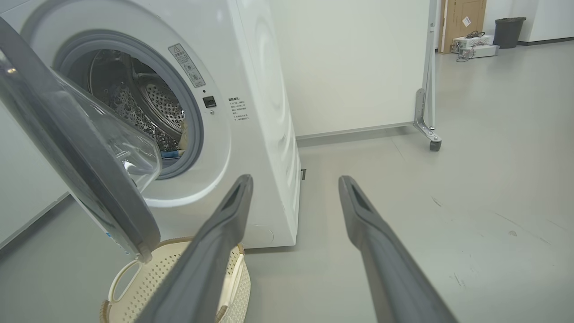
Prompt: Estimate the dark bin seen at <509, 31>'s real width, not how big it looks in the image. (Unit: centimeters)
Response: Something like 24.8cm.

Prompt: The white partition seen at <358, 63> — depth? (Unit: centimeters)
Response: Roughly 87.4cm from the viewpoint.

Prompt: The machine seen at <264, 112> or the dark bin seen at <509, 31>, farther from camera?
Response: That would be the dark bin.

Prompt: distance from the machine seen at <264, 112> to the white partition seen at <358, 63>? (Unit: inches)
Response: The distance is about 24.4in.

